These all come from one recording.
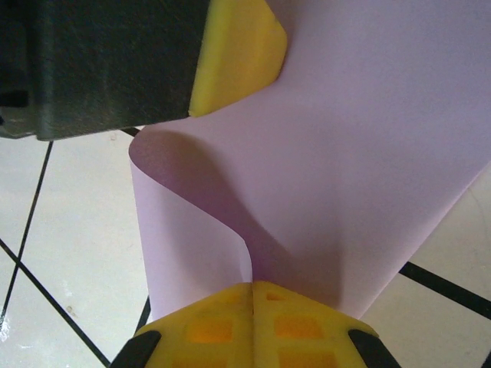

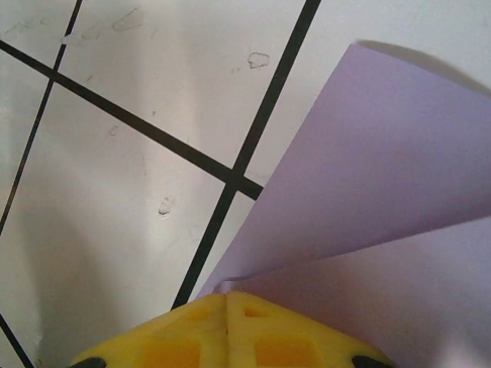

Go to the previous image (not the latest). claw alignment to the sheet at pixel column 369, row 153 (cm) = right 3, up 4
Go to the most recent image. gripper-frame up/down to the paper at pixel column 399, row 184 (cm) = up 3
